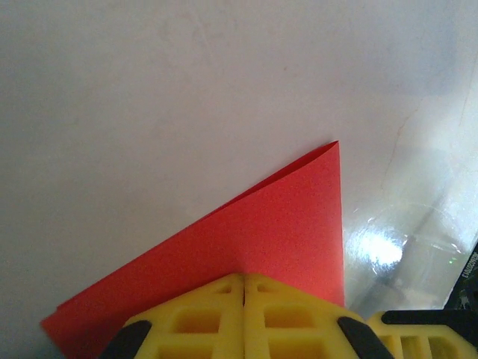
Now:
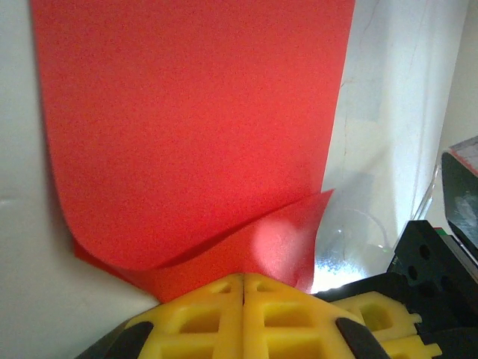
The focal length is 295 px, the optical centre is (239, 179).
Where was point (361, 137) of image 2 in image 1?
[394, 238]
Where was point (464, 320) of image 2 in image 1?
out of view
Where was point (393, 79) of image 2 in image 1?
[433, 158]
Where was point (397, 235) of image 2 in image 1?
[465, 250]
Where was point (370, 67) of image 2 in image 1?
[398, 184]
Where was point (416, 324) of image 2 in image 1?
out of view
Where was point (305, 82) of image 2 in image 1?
[321, 271]
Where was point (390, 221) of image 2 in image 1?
[450, 251]
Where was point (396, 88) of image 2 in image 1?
[441, 157]
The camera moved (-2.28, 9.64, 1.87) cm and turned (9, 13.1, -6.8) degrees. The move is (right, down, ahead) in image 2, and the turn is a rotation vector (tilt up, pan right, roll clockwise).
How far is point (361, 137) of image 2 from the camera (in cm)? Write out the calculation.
Match in image 1: (394, 238)
Lens distortion: small
With the camera's turn undone = (394, 238) rotated by (-9, -13.1, 6.8) degrees = (311, 295)
Parallax in y = 295 - 137 = 158 px
Pixels from centre = 295 - 179 = 116 px
Depth = (focal length * move down - pixels from centre * move ahead) / parallax = (295 * 9.64 - 116 * 1.87) / 158 = (2843.8 - 216.92) / 158 = 2626.88 / 158 = 16.6 cm
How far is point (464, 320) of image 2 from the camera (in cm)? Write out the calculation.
Match in image 1: out of view, so can't triangulate
Estimated depth: about 10.5 cm
